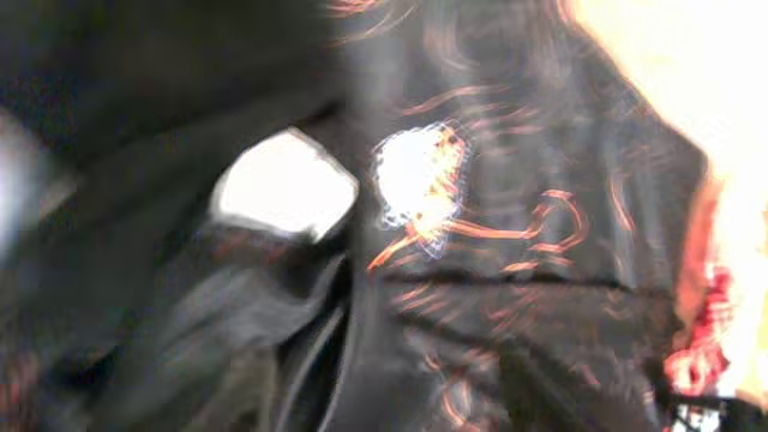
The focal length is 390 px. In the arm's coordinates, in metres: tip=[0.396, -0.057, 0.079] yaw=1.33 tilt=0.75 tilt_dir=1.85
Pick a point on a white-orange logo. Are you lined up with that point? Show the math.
White-orange logo: pixel (413, 180)
Going straight down, the gripper lands at: (255, 279)
Offset right in the picture ≈ 0.089 m
Offset up in the picture ≈ 0.040 m
Picture right, in the arm's axes = (cos(yaw), sin(yaw)) = (cos(1.33), sin(1.33)) = (0.238, 0.971)
Picture up, in the arm's axes = (-sin(yaw), cos(yaw)) = (-0.971, 0.238)
Move = offset right × picture right + offset up × picture up = 0.089 × (0.238, 0.971) + 0.040 × (-0.971, 0.238) = (-0.018, 0.096) m
Target = tip + move = (0.396, -0.057) + (-0.018, 0.096) = (0.378, 0.039) m
Length of the move = √((-0.018)² + 0.096²) = 0.098 m
Lined up (within 0.02 m)? 0.098 ≥ 0.02, so no
